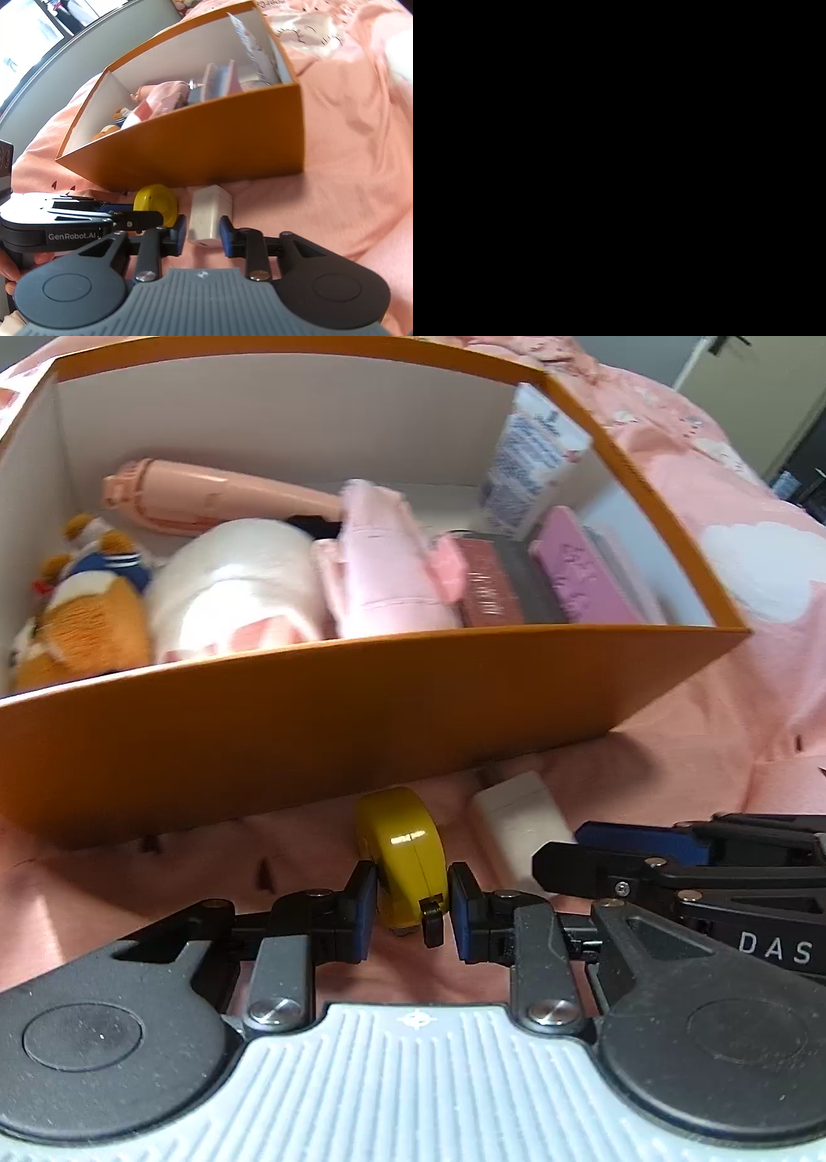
From the camera's point of view, which is nearer: the white power adapter @ 210,216 or point 184,96? Answer: The white power adapter @ 210,216.
Need the closer of point 332,166 and point 91,38 to the camera. Answer: Point 332,166.
Give the depth of point 356,190 relative to the camera. Answer: About 12.4 cm.
